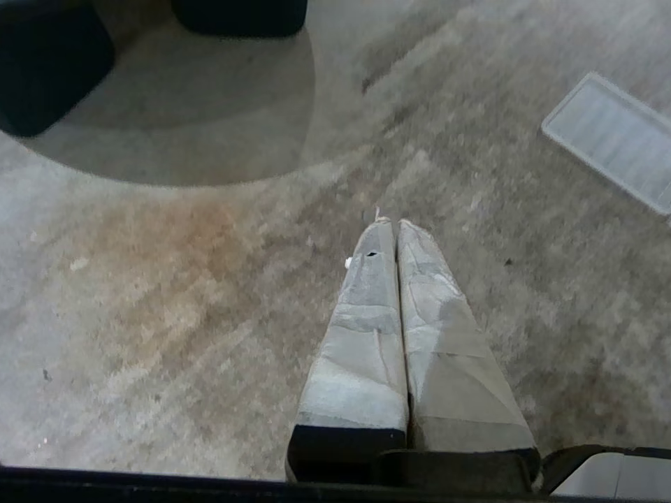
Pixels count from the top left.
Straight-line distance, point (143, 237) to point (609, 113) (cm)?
86.0 cm.
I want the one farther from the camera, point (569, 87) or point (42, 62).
Point (569, 87).
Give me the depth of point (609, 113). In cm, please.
83.2 cm.
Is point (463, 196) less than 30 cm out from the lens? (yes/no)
No.
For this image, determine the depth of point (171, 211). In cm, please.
75.4 cm.
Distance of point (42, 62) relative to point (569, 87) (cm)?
92.3 cm.
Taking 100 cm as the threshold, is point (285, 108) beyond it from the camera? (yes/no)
No.
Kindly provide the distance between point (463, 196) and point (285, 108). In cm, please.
35.8 cm.
